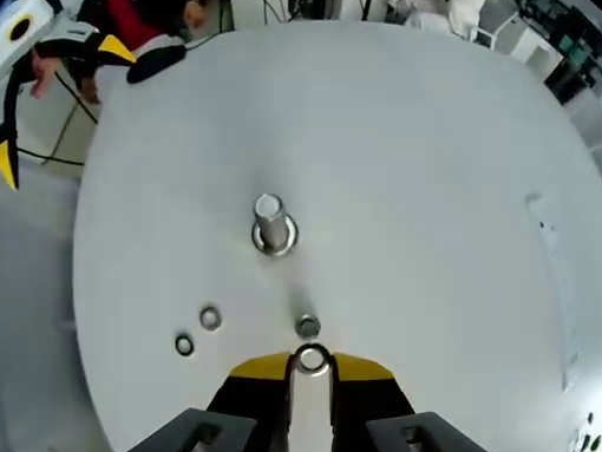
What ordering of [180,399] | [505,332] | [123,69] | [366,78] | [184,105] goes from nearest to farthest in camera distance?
[180,399] < [505,332] < [184,105] < [366,78] < [123,69]

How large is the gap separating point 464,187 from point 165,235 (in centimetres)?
30.8

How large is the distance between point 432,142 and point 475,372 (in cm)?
25.0

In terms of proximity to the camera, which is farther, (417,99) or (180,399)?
(417,99)

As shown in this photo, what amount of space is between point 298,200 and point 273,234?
2.55 inches

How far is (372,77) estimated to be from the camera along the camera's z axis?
292 mm

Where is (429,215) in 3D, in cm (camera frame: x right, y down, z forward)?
(12.2, -1.2, 21.8)

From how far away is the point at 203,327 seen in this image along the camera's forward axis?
179mm

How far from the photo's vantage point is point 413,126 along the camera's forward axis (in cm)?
25.9

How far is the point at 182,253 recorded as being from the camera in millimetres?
201

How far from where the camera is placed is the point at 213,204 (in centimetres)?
21.7

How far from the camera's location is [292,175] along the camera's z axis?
0.751ft

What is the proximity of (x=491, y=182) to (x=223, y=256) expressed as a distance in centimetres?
30.8

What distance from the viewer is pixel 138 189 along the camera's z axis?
22.4cm

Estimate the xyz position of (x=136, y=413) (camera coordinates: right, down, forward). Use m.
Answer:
(-0.154, 0.169, 0.144)

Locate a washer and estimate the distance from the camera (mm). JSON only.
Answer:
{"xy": [313, 360], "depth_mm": 122}

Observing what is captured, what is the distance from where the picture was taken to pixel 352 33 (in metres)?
0.346

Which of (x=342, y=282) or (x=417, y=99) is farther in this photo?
(x=417, y=99)
